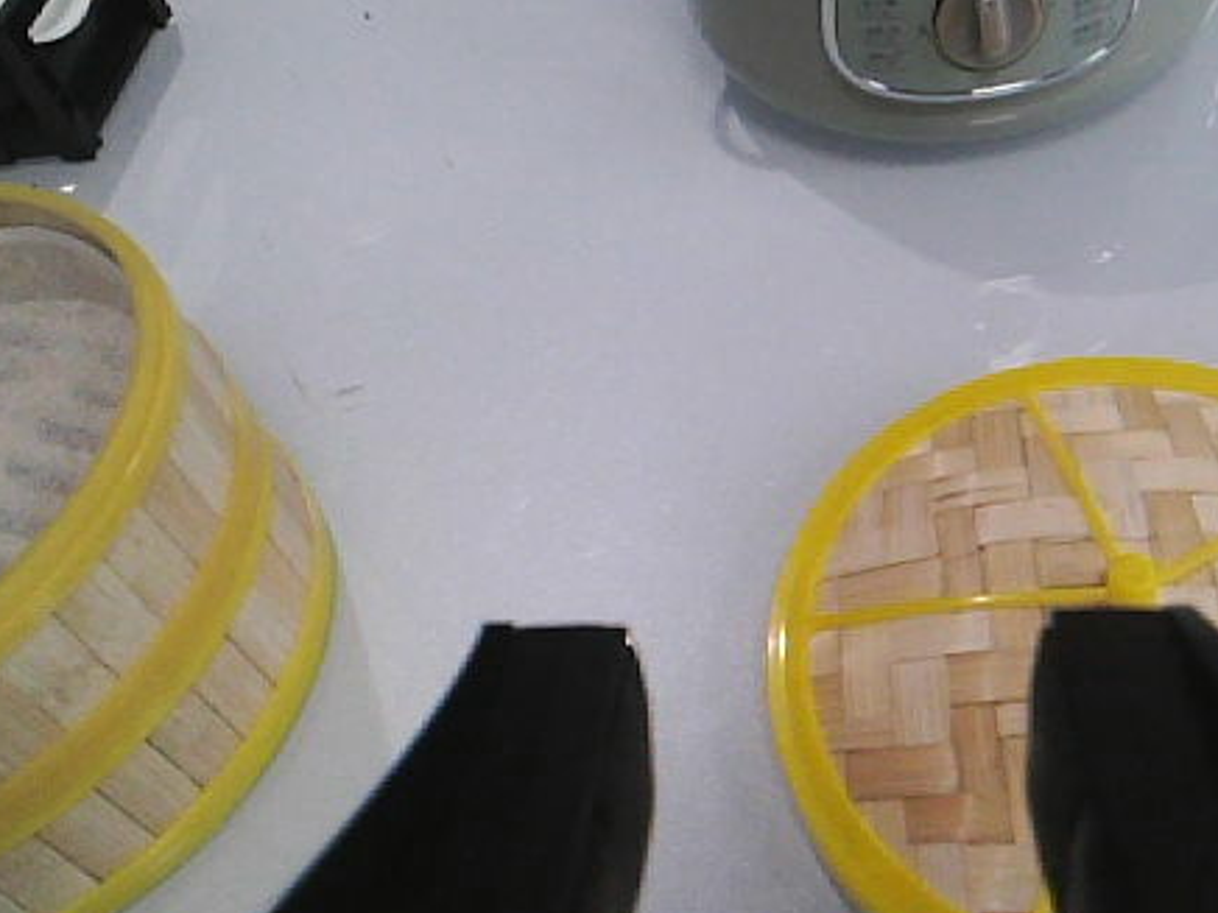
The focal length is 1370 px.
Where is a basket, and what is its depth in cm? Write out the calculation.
Pixel: (124, 665)
Edge pixels: (128, 241), (128, 900)
Size in the image = 900 - 241 = 659 px
Actual size: about 19.5 cm
Depth = focal length * actual size / size in the image = 1370 * 19.5 / 659 = 40.5 cm
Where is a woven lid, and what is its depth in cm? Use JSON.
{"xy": [1074, 484], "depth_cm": 43.5}
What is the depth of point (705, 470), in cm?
49.7
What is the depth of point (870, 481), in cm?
46.1
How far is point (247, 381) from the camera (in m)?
0.55
